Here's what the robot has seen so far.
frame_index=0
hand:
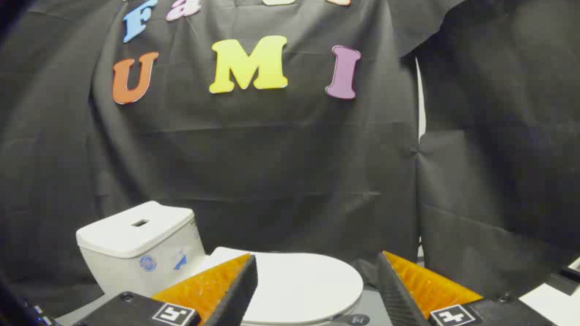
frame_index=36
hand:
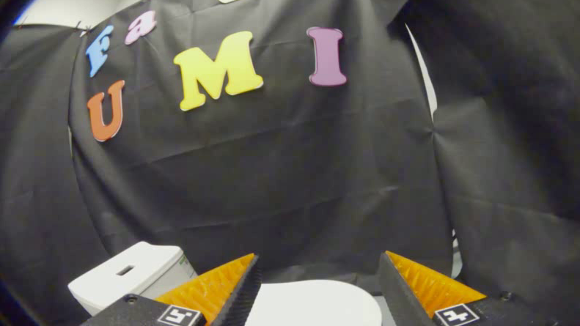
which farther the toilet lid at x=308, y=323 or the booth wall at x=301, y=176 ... the booth wall
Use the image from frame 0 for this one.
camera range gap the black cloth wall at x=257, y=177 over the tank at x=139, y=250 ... 29.4 inches
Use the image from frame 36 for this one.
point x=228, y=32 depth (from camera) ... 35.3 inches
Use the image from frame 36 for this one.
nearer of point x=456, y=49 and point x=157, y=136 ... point x=456, y=49
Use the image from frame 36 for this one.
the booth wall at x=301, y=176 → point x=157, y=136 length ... 27.8 inches
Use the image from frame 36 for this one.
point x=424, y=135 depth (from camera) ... 32.7 inches
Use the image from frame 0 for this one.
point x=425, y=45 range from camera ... 31.4 inches
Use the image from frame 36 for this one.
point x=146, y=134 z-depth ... 38.1 inches
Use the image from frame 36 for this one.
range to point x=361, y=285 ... 39.6 inches
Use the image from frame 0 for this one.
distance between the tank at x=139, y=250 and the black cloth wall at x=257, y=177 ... 30.7 inches
